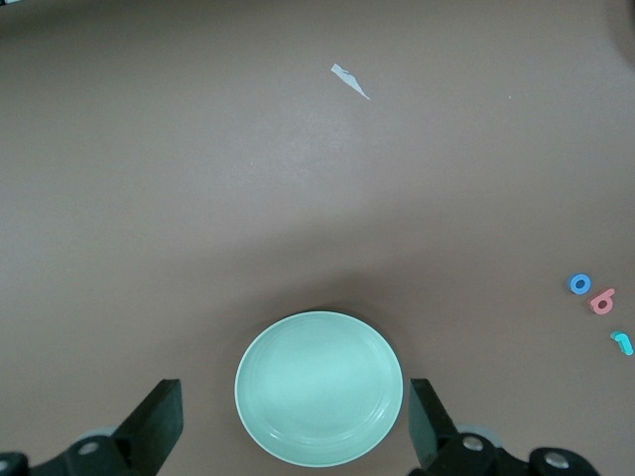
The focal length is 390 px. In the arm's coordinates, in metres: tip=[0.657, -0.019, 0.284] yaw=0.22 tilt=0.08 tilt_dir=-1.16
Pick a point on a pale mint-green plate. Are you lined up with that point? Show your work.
Pale mint-green plate: at (318, 391)
Going straight down, the gripper lands at: (307, 254)
Offset right in the picture ~ 0.010 m
Offset up in the picture ~ -0.170 m
Picture right, in the arm's axes = (cos(yaw), sin(yaw)) = (cos(0.22), sin(0.22)) = (0.976, 0.218)
Picture up, in the arm's axes = (-sin(yaw), cos(yaw)) = (-0.218, 0.976)
Move = offset right * picture right + offset up * picture up = 0.010 * (0.976, 0.218) + (-0.170) * (-0.218, 0.976) = (0.047, -0.164) m
New position = tip + move = (0.657, -0.019) + (0.047, -0.164) = (0.704, -0.183) m
Distance to move = sqrt(0.047**2 + (-0.164)**2) = 0.171 m
Lined up (within 0.02 m)? 0.171 >= 0.02, so no
